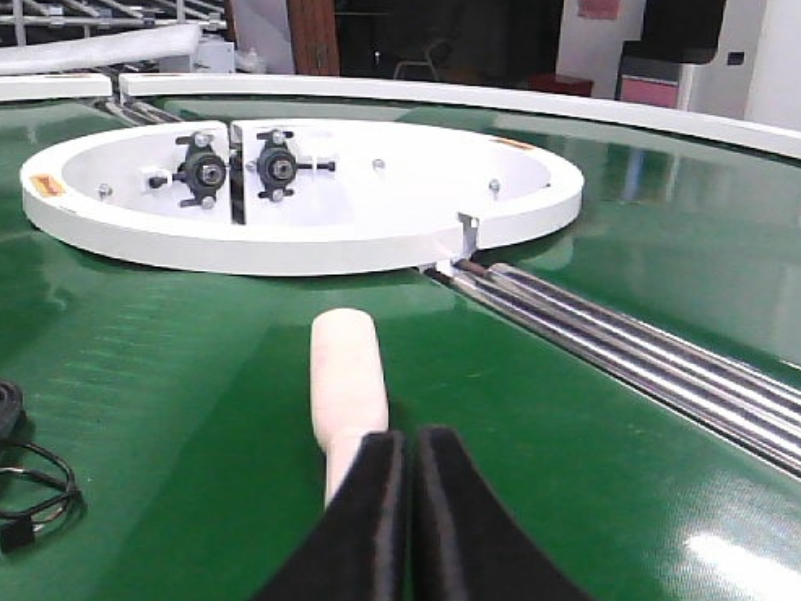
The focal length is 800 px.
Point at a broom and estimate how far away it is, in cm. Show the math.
Location: (346, 379)
Opposite edges: (310, 409), (387, 398)
Apparent size = √((387 - 310)² + (409 - 398)²) = 78 px
Actual size ≈ 3.9 cm
Distance from the camera = focal length × actual size / apparent size = 800 × 3.9 / 78 = 40.0 cm
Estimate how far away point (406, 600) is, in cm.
10.8
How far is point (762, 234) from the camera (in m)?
0.903
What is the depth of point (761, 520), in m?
0.414
